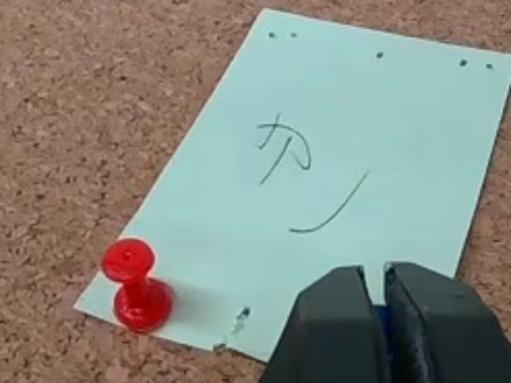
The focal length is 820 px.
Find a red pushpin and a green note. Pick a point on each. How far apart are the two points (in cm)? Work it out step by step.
Red pushpin: pixel (133, 286), depth: about 11.0 cm
Green note: pixel (327, 177), depth: about 13.4 cm
Difference in the image plane: about 3.2 cm
Depth difference = 13.4 - 11.0 = 2.4 cm
Total distance = sqrt(difference in the image plane^2 + depth difference^2) = sqrt(3.2^2 + 2.4^2) = 4.0 cm
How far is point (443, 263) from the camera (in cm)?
12.1
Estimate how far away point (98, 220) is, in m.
0.129
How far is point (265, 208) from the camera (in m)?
0.129
